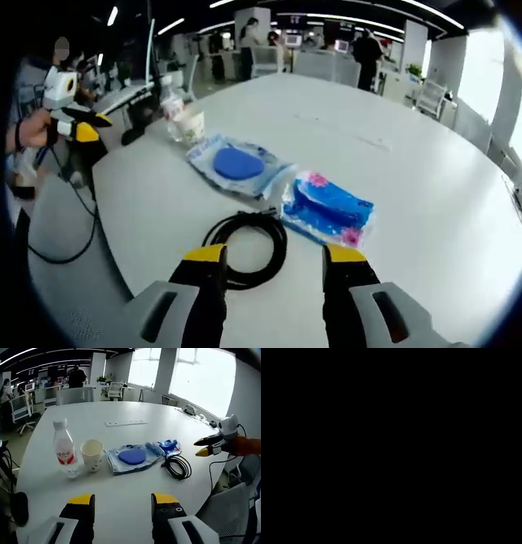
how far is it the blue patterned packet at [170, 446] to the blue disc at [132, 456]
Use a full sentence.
The distance of the blue patterned packet at [170, 446] from the blue disc at [132, 456] is about 20.9 cm.
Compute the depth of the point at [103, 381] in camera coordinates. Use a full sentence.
From where the picture was taken, the point at [103, 381] is about 312.1 cm away.
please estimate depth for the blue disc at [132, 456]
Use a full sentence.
The distance from the camera to the blue disc at [132, 456] is 38.4 cm.
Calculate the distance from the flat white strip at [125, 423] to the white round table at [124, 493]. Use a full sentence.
A straight line from the flat white strip at [125, 423] to the white round table at [124, 493] would be 46.4 cm long.
